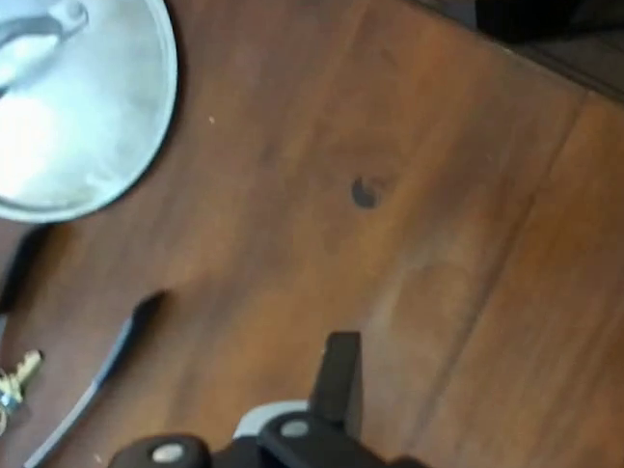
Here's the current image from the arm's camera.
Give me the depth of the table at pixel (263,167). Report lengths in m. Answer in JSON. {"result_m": 0.466}
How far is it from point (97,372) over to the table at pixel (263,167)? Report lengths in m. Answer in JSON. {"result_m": 0.180}
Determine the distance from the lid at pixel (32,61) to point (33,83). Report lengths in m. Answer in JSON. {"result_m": 0.014}
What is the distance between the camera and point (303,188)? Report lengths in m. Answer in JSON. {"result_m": 0.461}
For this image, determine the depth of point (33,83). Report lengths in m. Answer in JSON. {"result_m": 0.491}
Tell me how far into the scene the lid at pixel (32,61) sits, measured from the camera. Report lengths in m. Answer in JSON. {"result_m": 0.490}
